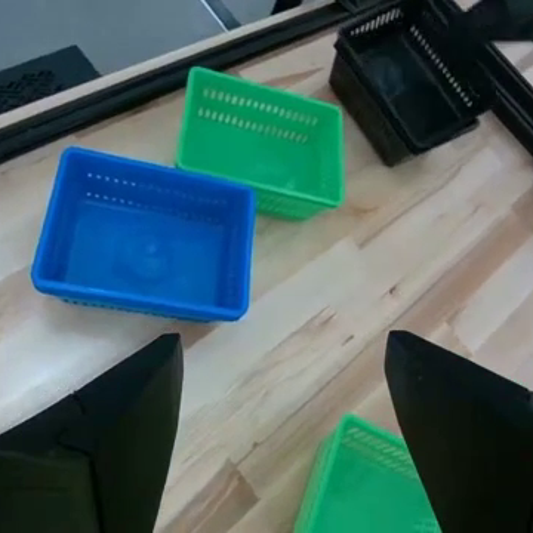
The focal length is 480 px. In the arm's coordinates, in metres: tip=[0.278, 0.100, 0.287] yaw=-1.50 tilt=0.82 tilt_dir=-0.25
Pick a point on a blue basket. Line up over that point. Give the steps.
Blue basket: at (144, 243)
Going straight down, the gripper lands at: (132, 446)
Error right in the image ≈ -0.006 m, after correcting for the viewing angle (in raw pixels, the point is right of the landing spot)
Error up in the image ≈ 0.167 m
Image right, in the arm's axes = (cos(yaw), sin(yaw)) = (cos(-1.50), sin(-1.50)) = (0.071, -0.997)
Image up, in the arm's axes = (-sin(yaw), cos(yaw)) = (0.997, 0.071)
Move = error right × image right + error up × image up = -0.006 × (0.071, -0.997) + 0.167 × (0.997, 0.071) = (0.166, 0.018) m
Target = tip + move = (0.278, 0.100) + (0.166, 0.018) = (0.444, 0.118) m
Distance to move = √(0.166² + 0.018²) = 0.167 m
Lined up already (within 0.02 m)? 0.167 ≥ 0.02, so no
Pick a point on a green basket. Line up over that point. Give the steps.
Green basket: at (259, 135)
Going straight down, the gripper lands at: (132, 446)
Error right in the image ≈ 0.102 m
Error up in the image ≈ 0.308 m
Image right, in the arm's axes = (cos(yaw), sin(yaw)) = (cos(-1.50), sin(-1.50)) = (0.071, -0.997)
Image up, in the arm's axes = (-sin(yaw), cos(yaw)) = (0.997, 0.071)
Move = error right × image right + error up × image up = 0.102 × (0.071, -0.997) + 0.308 × (0.997, 0.071) = (0.314, -0.080) m
Target = tip + move = (0.278, 0.100) + (0.314, -0.080) = (0.592, 0.020) m
Distance to move = √(0.314² + (-0.080)²) = 0.324 m
Lined up already (within 0.02 m)? 0.324 ≥ 0.02, so no
